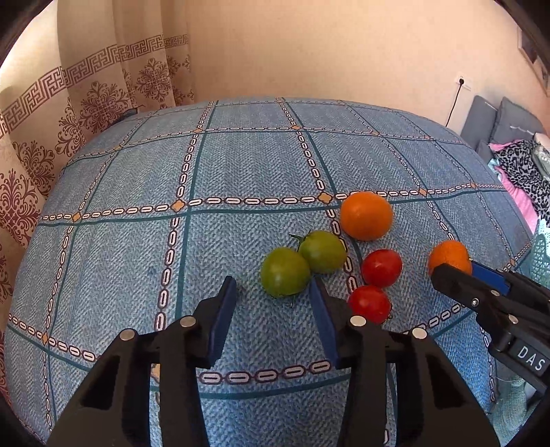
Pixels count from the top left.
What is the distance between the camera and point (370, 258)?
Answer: 5.0 inches
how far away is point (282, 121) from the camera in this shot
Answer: 10.7 inches
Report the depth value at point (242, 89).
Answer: 32.7 inches
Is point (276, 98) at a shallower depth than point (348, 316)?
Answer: no
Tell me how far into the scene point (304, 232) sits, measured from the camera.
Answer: 6.2 inches
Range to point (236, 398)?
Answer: 3.4 inches
